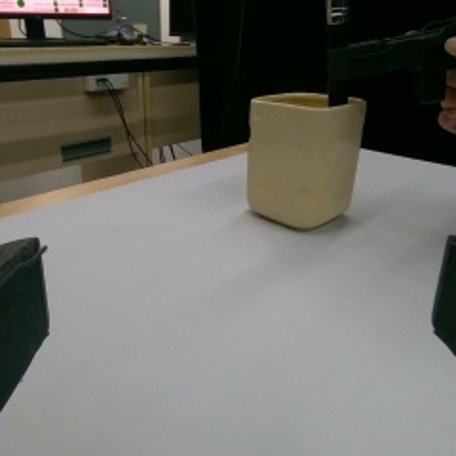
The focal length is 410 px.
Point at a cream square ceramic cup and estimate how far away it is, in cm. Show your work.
Pixel: (304, 133)
Opposite edges: (247, 157), (355, 164)
Span in the image = √((355 − 247)² + (164 − 157)²) = 108 px
Actual span ≈ 9.4 cm
Depth = focal length × actual span / span in the image = 410 × 9.4 / 108 = 35.7 cm
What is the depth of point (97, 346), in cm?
23.0
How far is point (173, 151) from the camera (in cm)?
187.1
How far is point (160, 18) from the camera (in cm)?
245.0
